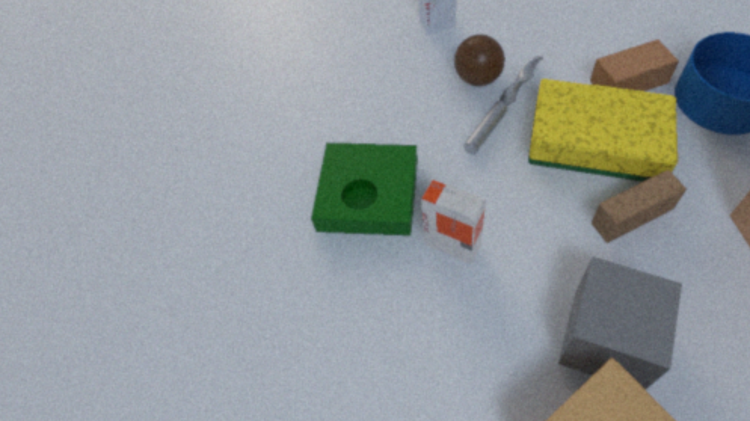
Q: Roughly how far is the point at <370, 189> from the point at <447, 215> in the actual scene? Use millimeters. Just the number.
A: 83
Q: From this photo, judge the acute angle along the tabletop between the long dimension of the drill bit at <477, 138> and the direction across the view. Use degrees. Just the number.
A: 54
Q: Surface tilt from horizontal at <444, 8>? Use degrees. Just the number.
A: 90
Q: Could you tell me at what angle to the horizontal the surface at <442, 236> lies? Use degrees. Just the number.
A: 90
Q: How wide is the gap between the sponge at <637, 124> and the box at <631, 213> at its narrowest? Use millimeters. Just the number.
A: 5
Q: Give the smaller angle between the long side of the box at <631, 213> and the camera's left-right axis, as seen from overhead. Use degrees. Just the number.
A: 24
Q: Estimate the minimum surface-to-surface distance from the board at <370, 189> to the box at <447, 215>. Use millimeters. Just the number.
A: 11
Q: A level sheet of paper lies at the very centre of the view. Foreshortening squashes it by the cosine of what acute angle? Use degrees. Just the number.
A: 32
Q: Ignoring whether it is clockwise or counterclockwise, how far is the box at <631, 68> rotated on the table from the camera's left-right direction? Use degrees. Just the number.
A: 19
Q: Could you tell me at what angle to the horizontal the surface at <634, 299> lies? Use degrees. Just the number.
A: 0
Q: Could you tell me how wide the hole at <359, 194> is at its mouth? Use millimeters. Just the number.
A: 24
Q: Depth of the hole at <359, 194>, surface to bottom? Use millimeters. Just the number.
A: 10
